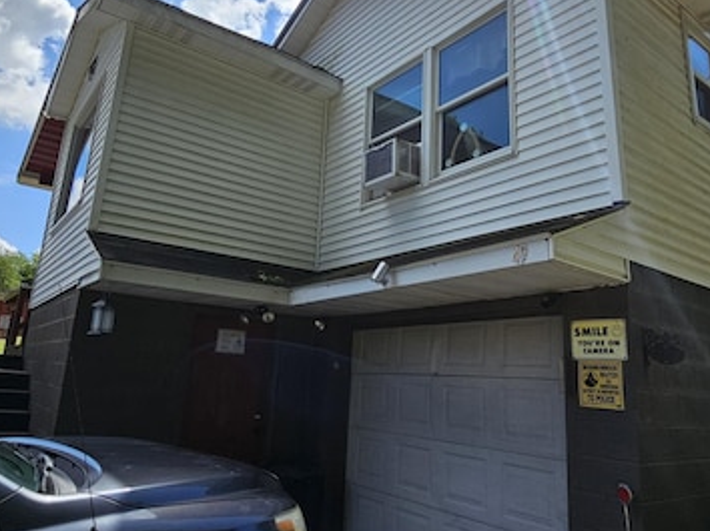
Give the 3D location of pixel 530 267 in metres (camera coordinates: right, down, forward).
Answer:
(1.24, 0.00, 3.84)

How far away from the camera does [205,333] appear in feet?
20.3

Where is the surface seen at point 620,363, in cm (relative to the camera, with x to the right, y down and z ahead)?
(198, 72, 411)

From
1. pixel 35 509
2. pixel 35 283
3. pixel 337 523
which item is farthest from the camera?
pixel 35 283

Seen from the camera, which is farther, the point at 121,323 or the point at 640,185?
the point at 121,323

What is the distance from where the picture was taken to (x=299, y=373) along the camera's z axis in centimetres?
676

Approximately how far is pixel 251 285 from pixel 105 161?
2.02m

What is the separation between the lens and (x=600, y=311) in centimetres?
427

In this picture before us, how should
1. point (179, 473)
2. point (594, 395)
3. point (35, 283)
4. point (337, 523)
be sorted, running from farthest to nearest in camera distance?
1. point (35, 283)
2. point (337, 523)
3. point (594, 395)
4. point (179, 473)

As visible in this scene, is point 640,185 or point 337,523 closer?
point 640,185

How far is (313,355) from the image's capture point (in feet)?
22.5

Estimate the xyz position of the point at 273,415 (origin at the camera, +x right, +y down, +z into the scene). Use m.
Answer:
(-0.96, 1.74, 6.55)

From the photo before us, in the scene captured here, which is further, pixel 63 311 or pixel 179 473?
pixel 63 311

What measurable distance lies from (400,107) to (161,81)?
282 cm

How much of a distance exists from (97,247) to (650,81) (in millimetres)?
5279

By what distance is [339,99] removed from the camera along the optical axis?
24.3ft

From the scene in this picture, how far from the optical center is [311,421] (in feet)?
22.3

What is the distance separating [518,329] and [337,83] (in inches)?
168

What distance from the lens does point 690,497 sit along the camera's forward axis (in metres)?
4.32

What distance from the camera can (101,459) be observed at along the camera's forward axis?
2509mm

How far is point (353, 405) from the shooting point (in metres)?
6.89

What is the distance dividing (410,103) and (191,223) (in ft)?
9.57

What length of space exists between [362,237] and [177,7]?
11.1 ft
